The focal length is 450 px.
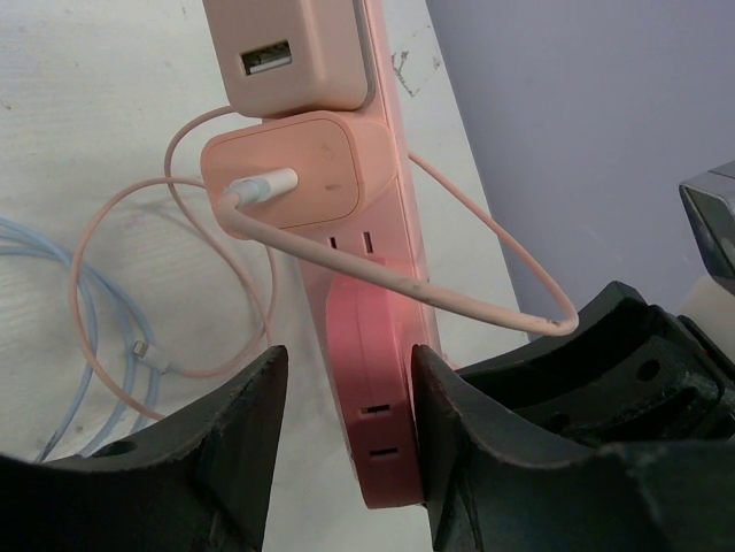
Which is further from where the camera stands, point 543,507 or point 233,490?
point 233,490

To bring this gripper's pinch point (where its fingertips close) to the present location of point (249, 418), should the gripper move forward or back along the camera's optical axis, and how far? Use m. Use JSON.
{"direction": "back", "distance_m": 0.048}

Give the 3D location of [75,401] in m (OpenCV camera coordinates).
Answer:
(-0.141, 0.057, 0.208)

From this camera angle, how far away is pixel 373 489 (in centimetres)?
12.6

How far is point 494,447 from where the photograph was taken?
7.0 centimetres

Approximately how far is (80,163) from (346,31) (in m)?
0.178

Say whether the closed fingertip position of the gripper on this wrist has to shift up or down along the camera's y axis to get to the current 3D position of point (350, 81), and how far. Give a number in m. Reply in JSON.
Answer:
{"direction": "up", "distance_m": 0.077}

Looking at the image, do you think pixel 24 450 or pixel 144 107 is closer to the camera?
pixel 24 450

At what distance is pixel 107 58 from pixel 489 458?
0.281m

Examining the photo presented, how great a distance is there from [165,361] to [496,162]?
0.456 metres

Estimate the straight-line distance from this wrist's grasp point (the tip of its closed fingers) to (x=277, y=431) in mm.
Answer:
33

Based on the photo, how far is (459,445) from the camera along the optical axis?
0.247ft

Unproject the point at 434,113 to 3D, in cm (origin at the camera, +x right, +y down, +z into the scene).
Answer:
(6.3, -17.5, 47.0)

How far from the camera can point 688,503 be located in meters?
0.032

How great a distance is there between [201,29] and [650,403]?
12.43 inches

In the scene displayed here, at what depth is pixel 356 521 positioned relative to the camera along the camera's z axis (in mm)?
317

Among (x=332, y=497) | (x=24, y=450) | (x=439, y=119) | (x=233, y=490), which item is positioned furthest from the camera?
(x=439, y=119)

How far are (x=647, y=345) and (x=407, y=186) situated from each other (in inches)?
3.65

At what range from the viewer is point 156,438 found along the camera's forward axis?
0.259 feet

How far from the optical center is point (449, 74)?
0.560 m

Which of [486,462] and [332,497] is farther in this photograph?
[332,497]

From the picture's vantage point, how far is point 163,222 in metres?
0.251

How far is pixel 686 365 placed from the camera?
13.2 centimetres

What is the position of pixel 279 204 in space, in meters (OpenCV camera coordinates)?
(-0.024, -0.019, 0.111)

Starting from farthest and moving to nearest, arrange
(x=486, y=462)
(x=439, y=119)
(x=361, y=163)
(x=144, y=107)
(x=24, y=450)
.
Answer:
(x=439, y=119), (x=144, y=107), (x=24, y=450), (x=361, y=163), (x=486, y=462)

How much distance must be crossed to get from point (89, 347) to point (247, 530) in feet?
0.530

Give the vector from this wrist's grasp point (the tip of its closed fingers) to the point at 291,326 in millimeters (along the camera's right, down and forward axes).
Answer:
(-48, 7, 154)
